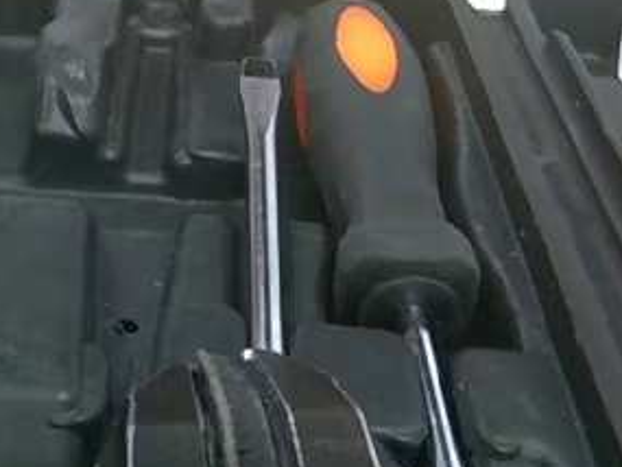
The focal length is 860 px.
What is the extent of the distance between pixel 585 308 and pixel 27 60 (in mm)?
124

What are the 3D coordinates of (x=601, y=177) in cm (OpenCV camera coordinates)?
(4.7, -0.9, 15.2)

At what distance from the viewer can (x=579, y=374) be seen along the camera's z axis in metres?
0.12

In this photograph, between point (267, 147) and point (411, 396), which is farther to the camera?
point (267, 147)

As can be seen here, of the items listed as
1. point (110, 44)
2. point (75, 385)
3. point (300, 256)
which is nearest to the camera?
point (75, 385)

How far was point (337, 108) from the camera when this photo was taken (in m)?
0.16

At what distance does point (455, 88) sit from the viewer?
17.3 centimetres

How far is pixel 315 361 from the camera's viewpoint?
11.7cm

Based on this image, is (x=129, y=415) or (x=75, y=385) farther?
(x=75, y=385)

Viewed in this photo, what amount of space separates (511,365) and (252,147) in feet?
0.19

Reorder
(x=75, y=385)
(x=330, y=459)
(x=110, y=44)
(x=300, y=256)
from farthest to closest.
(x=110, y=44) > (x=300, y=256) > (x=75, y=385) > (x=330, y=459)

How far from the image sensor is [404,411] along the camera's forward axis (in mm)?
114

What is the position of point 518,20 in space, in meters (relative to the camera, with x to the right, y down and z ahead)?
(0.042, -0.044, 0.188)

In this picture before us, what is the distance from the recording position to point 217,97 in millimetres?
174

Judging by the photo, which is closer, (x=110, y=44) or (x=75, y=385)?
(x=75, y=385)

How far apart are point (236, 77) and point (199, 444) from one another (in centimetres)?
12.0

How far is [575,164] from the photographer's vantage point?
15.6 cm

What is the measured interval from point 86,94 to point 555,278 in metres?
0.09

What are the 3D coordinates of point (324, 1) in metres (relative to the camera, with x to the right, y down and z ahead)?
(0.002, -0.053, 0.204)

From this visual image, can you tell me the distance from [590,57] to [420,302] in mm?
107

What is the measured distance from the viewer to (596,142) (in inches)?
6.24

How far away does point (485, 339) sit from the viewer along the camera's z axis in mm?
131

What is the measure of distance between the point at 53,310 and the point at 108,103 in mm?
60
